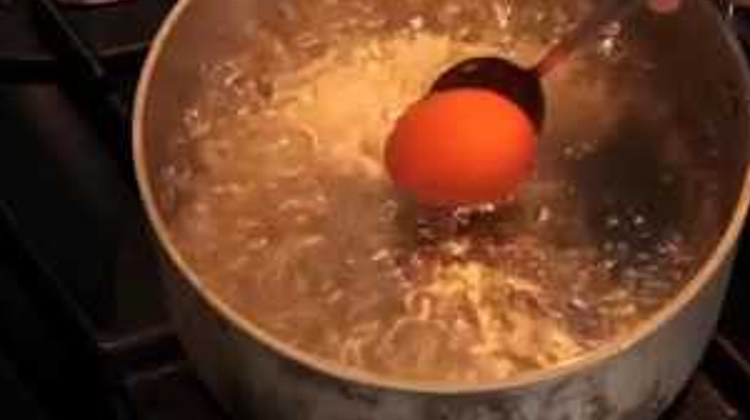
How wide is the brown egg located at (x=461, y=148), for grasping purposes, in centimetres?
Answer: 4 cm.
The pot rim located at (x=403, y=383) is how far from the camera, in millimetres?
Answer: 680 mm.
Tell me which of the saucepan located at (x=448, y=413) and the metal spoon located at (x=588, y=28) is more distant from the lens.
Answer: The metal spoon.
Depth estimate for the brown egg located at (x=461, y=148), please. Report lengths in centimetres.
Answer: 77 cm.
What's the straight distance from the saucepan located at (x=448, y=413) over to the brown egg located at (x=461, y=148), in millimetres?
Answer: 115 mm.
